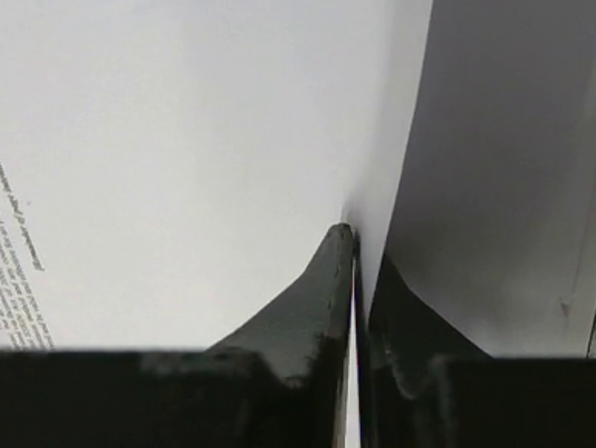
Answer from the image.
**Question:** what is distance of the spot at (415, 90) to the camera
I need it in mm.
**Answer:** 115

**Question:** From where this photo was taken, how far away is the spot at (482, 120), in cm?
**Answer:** 11.0

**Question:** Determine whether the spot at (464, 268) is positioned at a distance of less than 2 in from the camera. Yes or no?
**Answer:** No.

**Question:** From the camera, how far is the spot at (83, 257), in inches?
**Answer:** 8.7

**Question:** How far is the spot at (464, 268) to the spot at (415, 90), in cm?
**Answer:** 4.2

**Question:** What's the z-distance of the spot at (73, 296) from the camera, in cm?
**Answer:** 23.6

